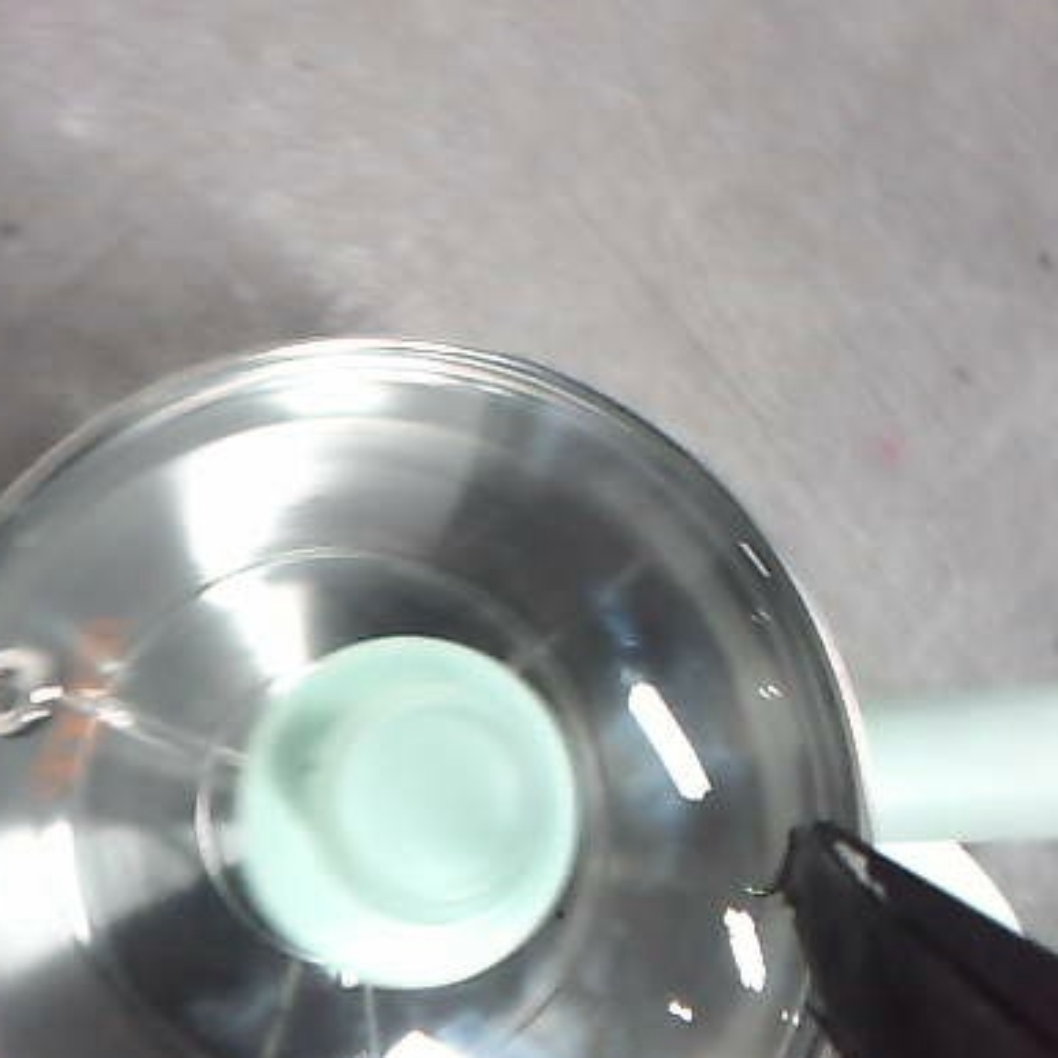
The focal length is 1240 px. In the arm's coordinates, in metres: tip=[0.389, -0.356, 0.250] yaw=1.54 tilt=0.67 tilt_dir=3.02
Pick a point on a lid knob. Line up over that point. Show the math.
Lid knob: at (405, 810)
Spot straight below the gripper: (369, 887)
Gap right in the image ≈ 0.005 m
Gap up in the image ≈ 0.009 m
Image right, in the arm's axes = (cos(yaw), sin(yaw)) = (cos(1.54), sin(1.54)) = (0.031, 1.000)
Image up, in the arm's axes = (-sin(yaw), cos(yaw)) = (-1.000, 0.031)
Move = gap right × image right + gap up × image up = 0.005 × (0.031, 1.000) + 0.009 × (-1.000, 0.031) = (-0.009, 0.005) m
Target = tip + move = (0.389, -0.356) + (-0.009, 0.005) = (0.380, -0.351) m
Length of the move = √((-0.009)² + 0.005²) = 0.010 m
Lined up to begin with (within 0.02 m)? 0.010 < 0.02, so yes
